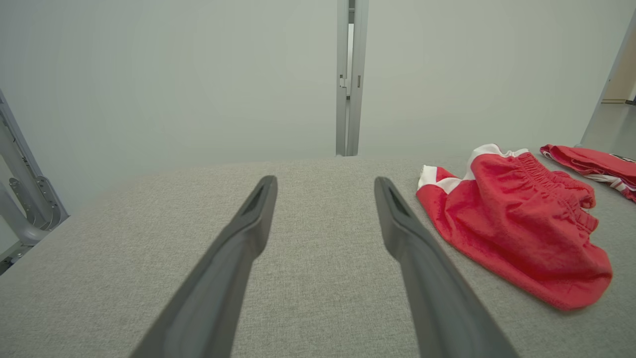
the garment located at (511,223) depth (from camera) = 23.5 centimeters
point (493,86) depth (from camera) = 78.9 centimeters
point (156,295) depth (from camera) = 23.1 centimeters
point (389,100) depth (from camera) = 77.9 centimeters
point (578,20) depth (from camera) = 71.5 centimeters
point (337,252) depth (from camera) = 27.1 centimeters
